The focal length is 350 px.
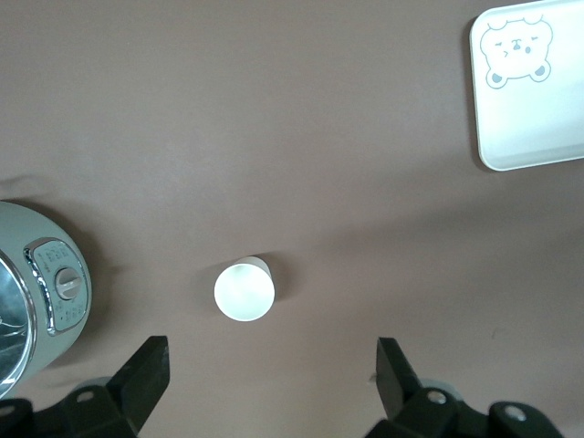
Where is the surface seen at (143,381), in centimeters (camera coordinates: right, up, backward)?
(-5.5, -5.8, -12.8)

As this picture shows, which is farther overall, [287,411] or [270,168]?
[287,411]

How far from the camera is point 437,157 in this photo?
1.690ft

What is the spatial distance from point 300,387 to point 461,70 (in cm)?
53.4

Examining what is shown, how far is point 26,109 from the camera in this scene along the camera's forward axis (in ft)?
1.61

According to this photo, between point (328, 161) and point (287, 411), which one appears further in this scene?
point (287, 411)

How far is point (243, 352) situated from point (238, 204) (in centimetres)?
23.2

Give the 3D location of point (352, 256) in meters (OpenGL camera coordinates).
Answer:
(0.087, -0.051, -0.534)

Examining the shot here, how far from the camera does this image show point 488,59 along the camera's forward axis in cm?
49.4

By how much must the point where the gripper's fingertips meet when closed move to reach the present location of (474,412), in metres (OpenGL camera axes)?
(0.064, 0.006, 0.060)

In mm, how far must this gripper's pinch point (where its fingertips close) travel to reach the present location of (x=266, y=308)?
294

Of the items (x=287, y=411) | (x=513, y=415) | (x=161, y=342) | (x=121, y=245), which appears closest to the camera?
(x=513, y=415)

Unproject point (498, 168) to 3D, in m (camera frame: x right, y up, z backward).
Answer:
(0.295, 0.079, -0.508)

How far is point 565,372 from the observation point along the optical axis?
0.57m

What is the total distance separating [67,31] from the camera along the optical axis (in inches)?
18.82

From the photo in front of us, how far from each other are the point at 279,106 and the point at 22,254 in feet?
1.21

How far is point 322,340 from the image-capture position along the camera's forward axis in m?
0.55

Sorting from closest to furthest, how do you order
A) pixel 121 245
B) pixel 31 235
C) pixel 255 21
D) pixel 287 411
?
1. pixel 31 235
2. pixel 255 21
3. pixel 121 245
4. pixel 287 411

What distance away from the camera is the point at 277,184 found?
1.693 feet

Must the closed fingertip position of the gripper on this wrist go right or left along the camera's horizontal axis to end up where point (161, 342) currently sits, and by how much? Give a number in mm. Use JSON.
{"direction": "left", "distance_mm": 45}

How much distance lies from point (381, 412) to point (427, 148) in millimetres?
426

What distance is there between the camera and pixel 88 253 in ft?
1.72

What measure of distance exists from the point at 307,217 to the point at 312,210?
1.3 cm

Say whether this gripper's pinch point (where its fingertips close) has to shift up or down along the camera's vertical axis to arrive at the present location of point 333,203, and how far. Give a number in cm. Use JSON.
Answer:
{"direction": "up", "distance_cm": 9.0}

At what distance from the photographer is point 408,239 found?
532 mm

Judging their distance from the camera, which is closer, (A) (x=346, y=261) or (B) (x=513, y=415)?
(B) (x=513, y=415)

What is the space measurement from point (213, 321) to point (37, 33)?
471 mm
